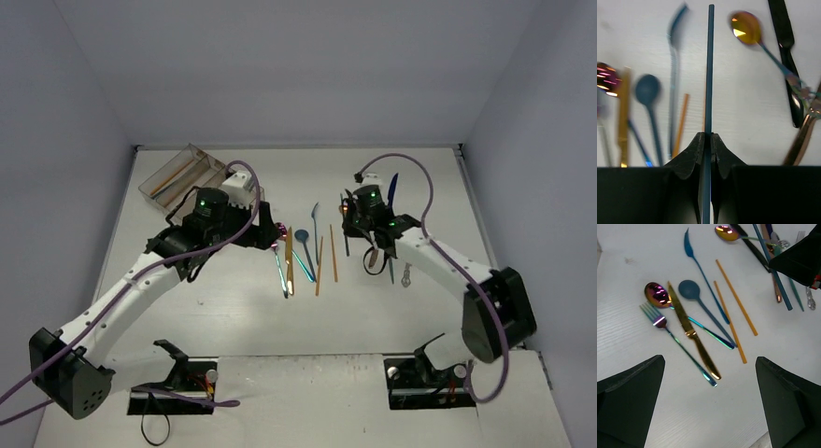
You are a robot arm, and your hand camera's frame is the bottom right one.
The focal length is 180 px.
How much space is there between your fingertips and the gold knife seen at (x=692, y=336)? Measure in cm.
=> 21.1
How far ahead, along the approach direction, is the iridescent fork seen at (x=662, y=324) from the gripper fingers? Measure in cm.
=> 14.6
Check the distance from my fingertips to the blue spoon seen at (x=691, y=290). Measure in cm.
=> 24.1
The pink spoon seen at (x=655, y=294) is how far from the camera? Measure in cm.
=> 32.1
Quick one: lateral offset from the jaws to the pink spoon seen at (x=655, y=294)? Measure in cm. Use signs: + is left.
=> 10.3
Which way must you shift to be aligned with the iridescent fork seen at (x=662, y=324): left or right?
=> left
